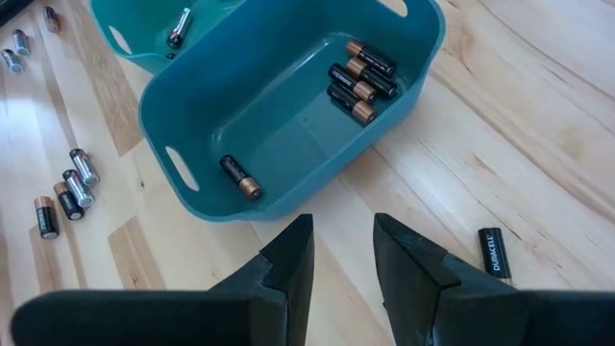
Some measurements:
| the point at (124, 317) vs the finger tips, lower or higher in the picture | Lower. |
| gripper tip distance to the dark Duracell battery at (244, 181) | 17.0 cm. |
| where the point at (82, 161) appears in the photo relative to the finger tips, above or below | Above. |
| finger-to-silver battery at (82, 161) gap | 34.7 cm. |
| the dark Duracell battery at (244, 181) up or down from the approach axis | Down. |
